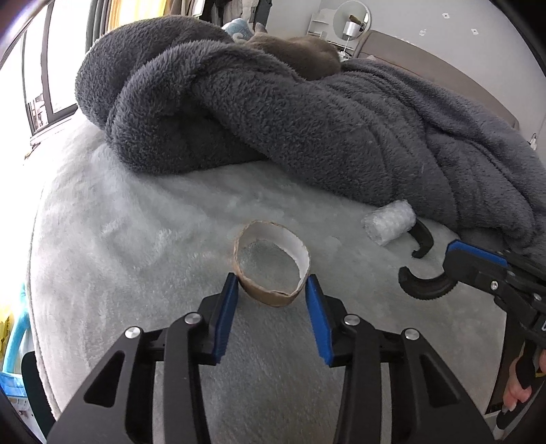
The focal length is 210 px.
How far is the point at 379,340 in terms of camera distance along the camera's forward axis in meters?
0.07

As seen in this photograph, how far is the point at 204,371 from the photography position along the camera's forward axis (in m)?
0.09

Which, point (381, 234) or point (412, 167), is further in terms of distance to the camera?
point (412, 167)

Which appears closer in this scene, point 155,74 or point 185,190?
point 155,74

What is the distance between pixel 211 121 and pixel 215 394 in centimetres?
20.6

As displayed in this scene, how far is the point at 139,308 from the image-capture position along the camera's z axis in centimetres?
9.7

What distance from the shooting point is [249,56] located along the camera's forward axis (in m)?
0.12

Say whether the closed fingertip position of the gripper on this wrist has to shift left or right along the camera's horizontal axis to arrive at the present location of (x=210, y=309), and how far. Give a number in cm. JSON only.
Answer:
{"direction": "left", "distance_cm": 2.8}

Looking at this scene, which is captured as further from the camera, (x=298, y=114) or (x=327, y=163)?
(x=327, y=163)

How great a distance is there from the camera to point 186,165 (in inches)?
7.40

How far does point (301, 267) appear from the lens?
14.3 cm

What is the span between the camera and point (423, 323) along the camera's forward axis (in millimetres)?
128

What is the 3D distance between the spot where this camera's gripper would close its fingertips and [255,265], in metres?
0.02

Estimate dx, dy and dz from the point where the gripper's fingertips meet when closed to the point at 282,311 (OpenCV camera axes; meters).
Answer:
(0.007, 0.017, -0.010)

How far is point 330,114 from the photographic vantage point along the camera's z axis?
6.60 inches

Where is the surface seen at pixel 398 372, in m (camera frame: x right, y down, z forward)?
(0.047, 0.054, 0.053)

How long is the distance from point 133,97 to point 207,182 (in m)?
0.11

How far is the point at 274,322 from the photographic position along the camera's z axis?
115 millimetres

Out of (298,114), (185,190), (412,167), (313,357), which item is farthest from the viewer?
(412,167)

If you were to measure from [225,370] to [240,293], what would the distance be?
4.8cm

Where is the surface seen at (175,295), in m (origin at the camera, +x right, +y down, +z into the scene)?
(-0.056, 0.040, 0.110)

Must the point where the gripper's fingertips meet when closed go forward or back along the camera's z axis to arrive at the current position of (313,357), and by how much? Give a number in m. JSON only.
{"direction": "back", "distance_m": 0.028}

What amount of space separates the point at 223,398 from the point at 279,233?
0.11 m

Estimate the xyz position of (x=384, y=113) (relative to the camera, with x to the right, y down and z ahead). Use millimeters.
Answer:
(148, -150, 219)

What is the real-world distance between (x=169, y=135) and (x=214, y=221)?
0.282 feet

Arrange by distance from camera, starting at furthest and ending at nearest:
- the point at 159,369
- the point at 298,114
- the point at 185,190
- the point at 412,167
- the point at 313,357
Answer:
the point at 412,167 > the point at 185,190 > the point at 298,114 > the point at 313,357 > the point at 159,369
